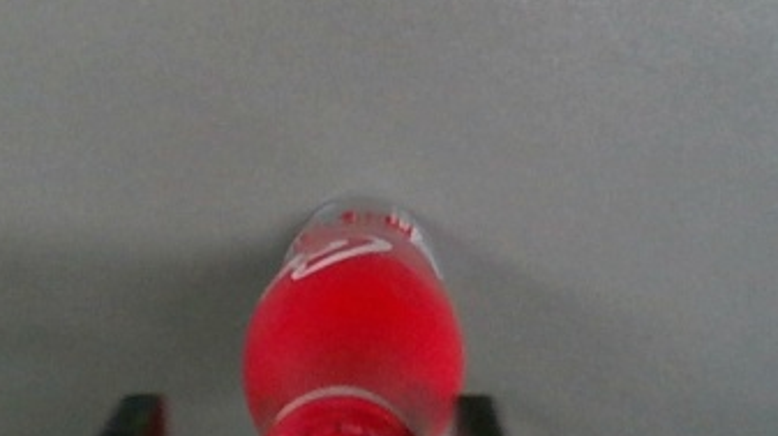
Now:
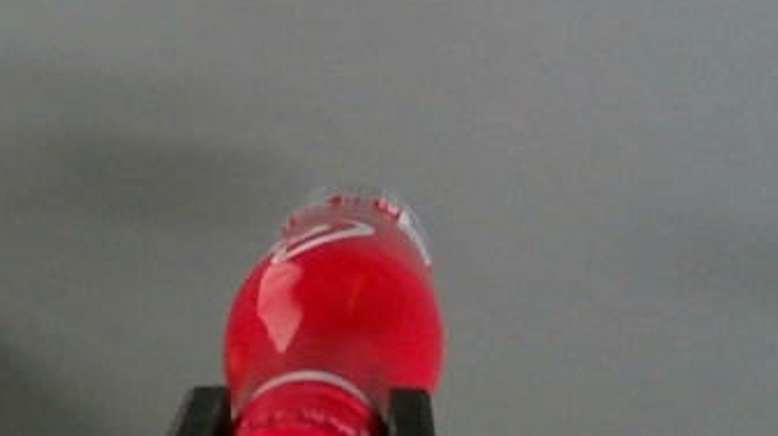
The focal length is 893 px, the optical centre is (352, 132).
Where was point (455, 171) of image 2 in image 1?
out of view
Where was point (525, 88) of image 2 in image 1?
[669, 405]
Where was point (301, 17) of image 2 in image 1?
[247, 278]
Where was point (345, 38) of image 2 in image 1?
hidden
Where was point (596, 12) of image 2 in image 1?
out of view
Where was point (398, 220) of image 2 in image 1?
moved
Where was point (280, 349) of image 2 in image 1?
moved
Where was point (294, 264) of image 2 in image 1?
moved
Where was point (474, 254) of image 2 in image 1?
out of view
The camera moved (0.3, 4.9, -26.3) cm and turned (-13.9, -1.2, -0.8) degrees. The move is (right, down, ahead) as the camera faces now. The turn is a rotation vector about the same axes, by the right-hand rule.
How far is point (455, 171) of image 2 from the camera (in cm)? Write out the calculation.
In image 1: out of view, so can't triangulate
Estimated depth ≈ 60.0 cm
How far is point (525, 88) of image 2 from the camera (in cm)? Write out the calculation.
In image 1: (669, 405)
Lens distortion: small
Corrected for the turn = (669, 405) rotated by (13.9, 1.2, 0.8) degrees = (674, 186)
Disparity in x = 674 − 525 = 149 px
Pixels from centre = 674 − 352 = 322 px
Depth = (focal length × move right − pixels from centre × move ahead) ÷ disparity = (893 × 0.3 − 322 × (-26.3)) ÷ 149 = (267.9 − (-8468.6)) ÷ 149 = 8736.5 ÷ 149 = 58.6 cm
